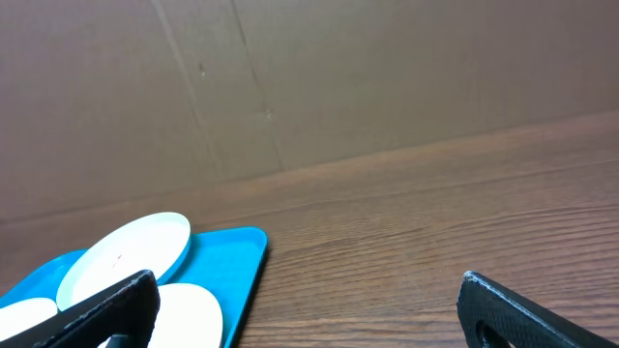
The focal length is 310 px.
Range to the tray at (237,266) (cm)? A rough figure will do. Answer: 41 cm
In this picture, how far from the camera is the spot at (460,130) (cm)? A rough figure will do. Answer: 59 cm
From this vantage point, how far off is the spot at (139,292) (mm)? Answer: 85 mm
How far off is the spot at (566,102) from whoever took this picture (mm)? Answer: 545 mm
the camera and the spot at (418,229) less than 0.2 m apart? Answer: no
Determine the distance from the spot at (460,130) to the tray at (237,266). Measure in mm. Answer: 466 mm
